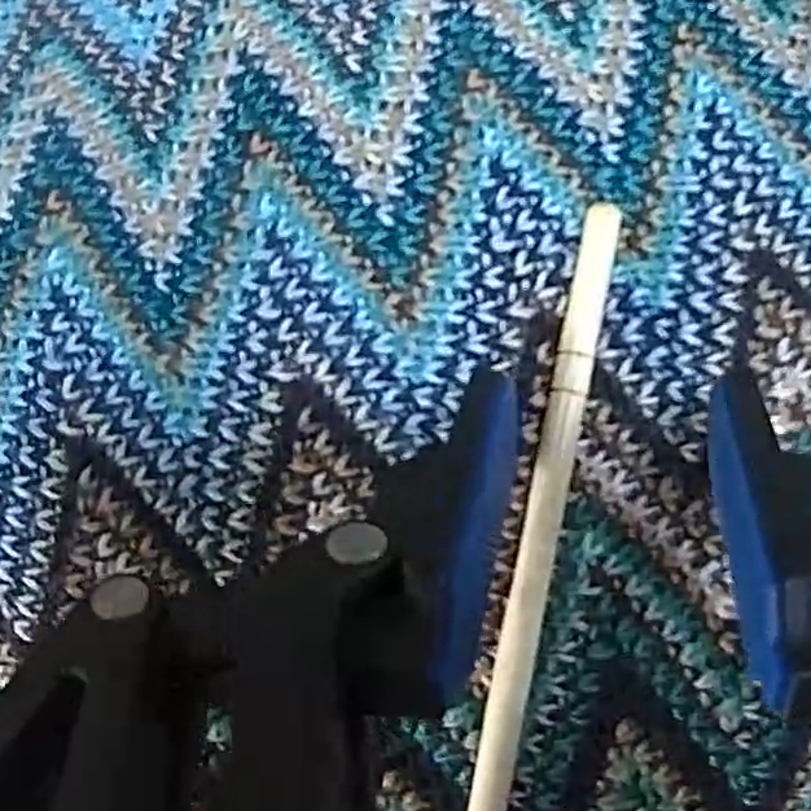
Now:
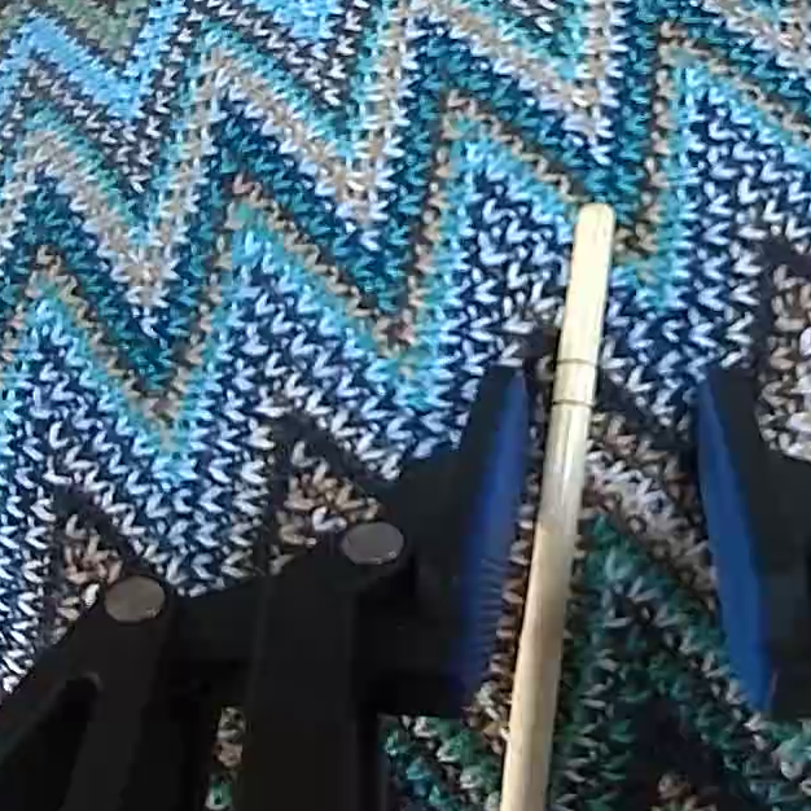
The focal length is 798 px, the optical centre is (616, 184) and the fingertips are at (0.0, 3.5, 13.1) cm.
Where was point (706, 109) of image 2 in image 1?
[713, 117]
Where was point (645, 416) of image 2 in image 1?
[631, 406]
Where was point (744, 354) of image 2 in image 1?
[727, 354]
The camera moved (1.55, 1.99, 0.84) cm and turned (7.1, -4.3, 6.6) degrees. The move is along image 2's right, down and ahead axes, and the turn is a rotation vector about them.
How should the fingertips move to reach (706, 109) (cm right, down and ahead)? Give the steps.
Same point in image 1: (713, 117)
Lens distortion: small
Without the rotation = (713, 117) rotated by (-7.1, 4.3, -6.6) degrees = (771, 201)
Parallax in y = 201 - 109 = 92 px
Pixels from centre = 201 - 184 = 17 px
Depth = (focal length · move down - pixels from centre · move ahead) / parallax = (798 · 1.99 - 17 · 0.84) / 92 = (1588.02 - 14.28) / 92 = 1573.74 / 92 = 17.1 cm
Right of the camera = (x - centre x) · depth / focal length = (706 - 616) · 17.1 / 798 = 1.9 cm
Down from the camera = (y - centre y) · depth / focal length = (109 - 184) · 17.1 / 798 = -1.6 cm
From the fingertips = (right, down, depth) - fingertips = (1.9, -1.6, 17.1) - (0.0, 3.5, 13.1) = (1.9, -5.1, 4.0) cm
If I closed now, would that point be between the fingertips? no
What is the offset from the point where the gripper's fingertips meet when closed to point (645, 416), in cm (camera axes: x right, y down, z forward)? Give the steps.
Same point in image 1: (631, 406)
Lens distortion: small
Without the rotation = (631, 406) rotated by (-7.1, 4.3, -6.6) degrees = (726, 511)
Parallax in y = 511 - 416 = 95 px
Pixels from centre = 511 - 184 = 327 px
Depth = (focal length · move down - pixels from centre · move ahead) / parallax = (798 · 1.99 - 327 · 0.84) / 95 = (1588.02 - 274.68) / 95 = 1313.34 / 95 = 13.8 cm
Right of the camera ≈ 0.5 cm
Down from the camera ≈ 4.2 cm
From the fingertips = (right, down, depth) - fingertips = (0.5, 4.2, 13.8) - (0.0, 3.5, 13.1) = (0.5, 0.7, 0.7) cm
If I closed now, would that point be between the fingertips? maybe
